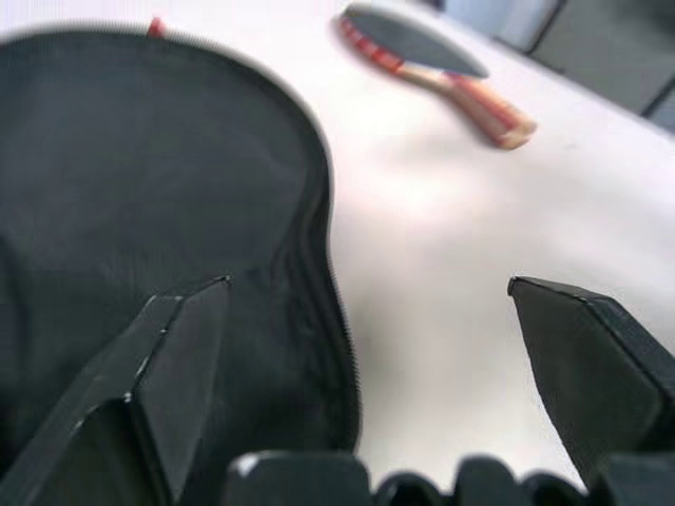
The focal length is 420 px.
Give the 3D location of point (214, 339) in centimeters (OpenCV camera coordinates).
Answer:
(-2.6, 1.8, 8.9)

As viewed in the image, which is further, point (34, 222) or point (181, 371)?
point (34, 222)

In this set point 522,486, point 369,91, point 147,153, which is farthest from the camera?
point 369,91

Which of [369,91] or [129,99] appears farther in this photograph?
[369,91]

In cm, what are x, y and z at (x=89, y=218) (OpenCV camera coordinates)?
(-9.9, -1.5, 16.5)

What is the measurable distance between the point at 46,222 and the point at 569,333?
6.91 inches

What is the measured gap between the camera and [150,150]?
200 mm

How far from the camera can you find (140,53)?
9.60 inches

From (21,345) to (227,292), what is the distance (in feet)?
0.243

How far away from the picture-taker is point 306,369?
14.7 cm

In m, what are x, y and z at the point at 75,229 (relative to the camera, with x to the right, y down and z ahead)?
(-0.101, -0.010, 0.160)

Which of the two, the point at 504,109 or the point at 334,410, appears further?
the point at 504,109

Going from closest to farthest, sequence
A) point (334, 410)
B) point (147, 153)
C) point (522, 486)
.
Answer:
1. point (522, 486)
2. point (334, 410)
3. point (147, 153)

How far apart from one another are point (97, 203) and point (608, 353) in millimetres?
180

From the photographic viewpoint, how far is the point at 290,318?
0.159 m

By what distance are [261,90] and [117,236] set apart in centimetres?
14.0

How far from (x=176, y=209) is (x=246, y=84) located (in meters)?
0.115

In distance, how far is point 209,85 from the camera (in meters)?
0.246

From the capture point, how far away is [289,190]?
0.208 metres

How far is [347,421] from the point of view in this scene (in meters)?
0.139

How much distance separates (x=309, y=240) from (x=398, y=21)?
14.29 inches

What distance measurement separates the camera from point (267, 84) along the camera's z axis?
0.862 feet

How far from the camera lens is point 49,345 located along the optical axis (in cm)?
12.8
